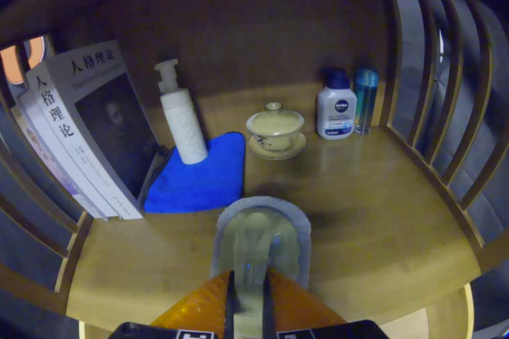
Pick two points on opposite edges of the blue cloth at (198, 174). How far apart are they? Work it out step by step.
Real size ~ 13.2 cm
Edge pixels: (153, 183), (243, 166)
Size in the image = sqrt((243 - 153)**2 + (183 - 166)**2) = 92 px
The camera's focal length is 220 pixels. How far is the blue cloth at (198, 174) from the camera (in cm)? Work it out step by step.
Distance = focal length * real size / size in the image = 220 * 13.2 / 92 = 31.6 cm
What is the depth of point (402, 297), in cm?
15.1
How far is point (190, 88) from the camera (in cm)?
30.6
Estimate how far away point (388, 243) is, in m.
0.203
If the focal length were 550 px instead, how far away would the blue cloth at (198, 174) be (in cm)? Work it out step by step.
Distance = focal length * real size / size in the image = 550 * 13.2 / 92 = 78.9 cm
